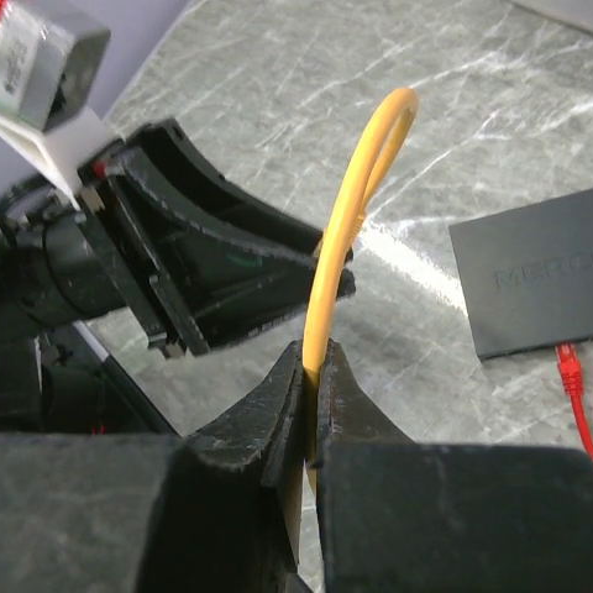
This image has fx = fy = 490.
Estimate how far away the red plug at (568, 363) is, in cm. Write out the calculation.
Physical size ≈ 3.5 cm
Edge pixels: (563, 343), (577, 397)
Size in pixels = √((577 - 563)² + (397 - 343)²) = 56 px
Depth = focal length · physical size / size in pixels = 490 · 3.5 / 56 = 30.6 cm
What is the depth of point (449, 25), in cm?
43.3
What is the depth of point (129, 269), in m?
0.216
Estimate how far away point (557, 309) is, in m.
0.318
